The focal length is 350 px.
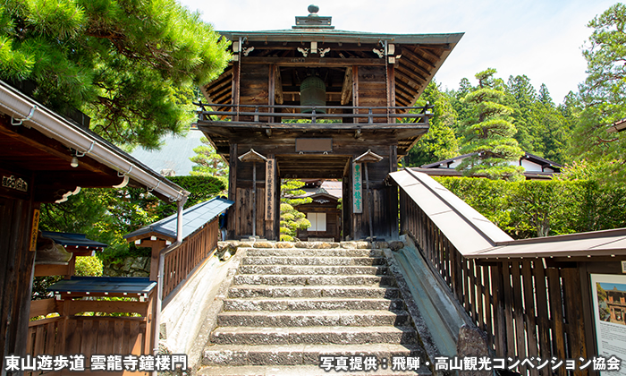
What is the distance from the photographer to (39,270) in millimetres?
4863

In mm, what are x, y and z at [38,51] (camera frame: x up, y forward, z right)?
(1578, 4039, -3182)

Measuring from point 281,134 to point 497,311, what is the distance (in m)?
7.58

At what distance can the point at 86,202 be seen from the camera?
238 inches

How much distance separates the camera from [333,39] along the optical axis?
995cm

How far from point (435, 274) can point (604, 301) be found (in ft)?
9.95

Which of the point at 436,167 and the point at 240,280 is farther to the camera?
the point at 436,167

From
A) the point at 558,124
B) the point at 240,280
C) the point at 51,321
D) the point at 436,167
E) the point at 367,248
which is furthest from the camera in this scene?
the point at 558,124

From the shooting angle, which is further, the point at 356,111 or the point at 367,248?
the point at 356,111

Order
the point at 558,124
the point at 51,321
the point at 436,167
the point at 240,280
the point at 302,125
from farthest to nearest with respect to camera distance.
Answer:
the point at 558,124
the point at 436,167
the point at 302,125
the point at 240,280
the point at 51,321

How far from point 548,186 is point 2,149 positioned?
1214 cm

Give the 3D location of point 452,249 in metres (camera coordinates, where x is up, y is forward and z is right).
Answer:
(-0.86, 4.91, 1.97)

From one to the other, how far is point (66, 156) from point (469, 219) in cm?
486

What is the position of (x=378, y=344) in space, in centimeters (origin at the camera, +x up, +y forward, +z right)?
(-214, 479, 90)

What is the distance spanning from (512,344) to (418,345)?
135 centimetres

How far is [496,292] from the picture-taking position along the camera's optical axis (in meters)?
3.93

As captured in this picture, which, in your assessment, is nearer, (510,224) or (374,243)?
(374,243)

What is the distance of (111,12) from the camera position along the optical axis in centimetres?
461

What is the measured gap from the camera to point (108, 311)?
180 inches

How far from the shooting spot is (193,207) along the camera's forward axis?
273 inches

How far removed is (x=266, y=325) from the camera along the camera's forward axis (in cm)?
513

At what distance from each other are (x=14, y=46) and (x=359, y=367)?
5.64 metres

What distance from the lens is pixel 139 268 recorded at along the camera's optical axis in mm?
9766
